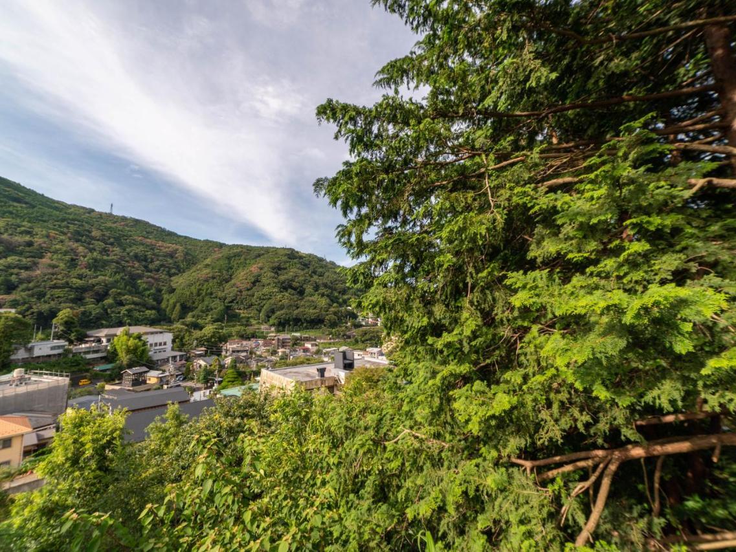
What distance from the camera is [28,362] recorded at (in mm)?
31994

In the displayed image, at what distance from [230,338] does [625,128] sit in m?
65.2

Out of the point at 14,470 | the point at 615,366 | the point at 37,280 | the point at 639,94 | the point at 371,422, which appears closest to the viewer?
the point at 615,366

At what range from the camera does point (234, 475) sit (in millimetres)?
2202

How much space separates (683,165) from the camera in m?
2.46

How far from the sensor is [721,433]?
106 inches

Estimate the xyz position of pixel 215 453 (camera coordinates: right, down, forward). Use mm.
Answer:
(-1223, 1415, 2277)

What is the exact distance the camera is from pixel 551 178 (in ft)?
12.1

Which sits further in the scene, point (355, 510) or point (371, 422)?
point (371, 422)

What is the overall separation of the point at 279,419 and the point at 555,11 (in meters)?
7.97

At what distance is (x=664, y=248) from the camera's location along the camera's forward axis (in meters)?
2.50

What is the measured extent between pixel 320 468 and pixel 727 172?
20.8 ft

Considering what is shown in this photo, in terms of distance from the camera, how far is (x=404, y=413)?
4.54m

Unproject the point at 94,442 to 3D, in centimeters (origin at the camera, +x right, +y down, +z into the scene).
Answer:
(-800, 489, 827)

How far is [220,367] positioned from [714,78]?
4700 centimetres

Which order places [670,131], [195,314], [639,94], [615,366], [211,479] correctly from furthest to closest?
[195,314]
[639,94]
[670,131]
[615,366]
[211,479]

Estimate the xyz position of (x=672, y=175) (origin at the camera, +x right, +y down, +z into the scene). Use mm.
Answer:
(2573, -855, 2505)

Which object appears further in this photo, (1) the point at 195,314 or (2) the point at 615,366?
(1) the point at 195,314

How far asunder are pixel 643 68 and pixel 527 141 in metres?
1.34

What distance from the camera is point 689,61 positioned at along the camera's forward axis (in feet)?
11.2

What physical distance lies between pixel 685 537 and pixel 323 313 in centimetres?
7206

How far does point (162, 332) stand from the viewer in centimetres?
5011
